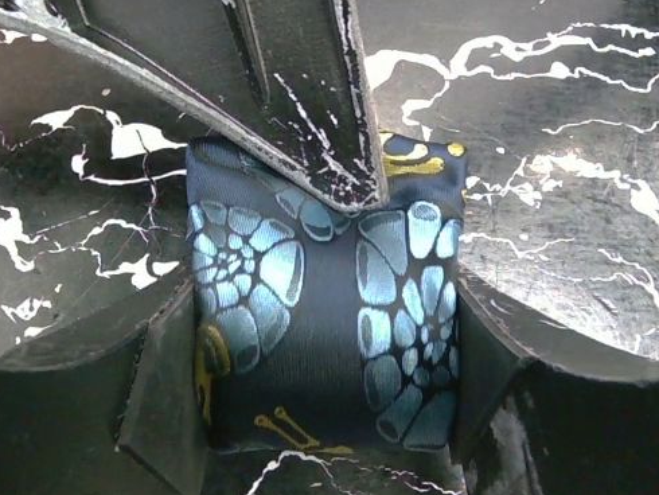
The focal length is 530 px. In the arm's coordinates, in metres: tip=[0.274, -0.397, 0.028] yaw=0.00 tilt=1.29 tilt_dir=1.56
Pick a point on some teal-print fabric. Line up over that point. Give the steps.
Teal-print fabric: at (330, 332)
Spot straight below the gripper: (332, 261)
Offset right in the image ≈ -0.001 m
Offset up in the image ≈ -0.026 m
Image right, in the arm's axes = (cos(yaw), sin(yaw)) = (cos(0.00), sin(0.00)) = (1.000, 0.000)
Image up, in the arm's axes = (-sin(yaw), cos(yaw)) = (0.000, 1.000)
Move = offset right × image right + offset up × image up = -0.001 × (1.000, 0.000) + (-0.026) × (0.000, 1.000) = (-0.001, -0.026) m
New position = tip + move = (0.274, -0.397) + (-0.001, -0.026) = (0.273, -0.423) m
Length of the move = √((-0.001)² + (-0.026)²) = 0.026 m
Lined up before moving (within 0.02 m)? 0.026 ≥ 0.02, so no
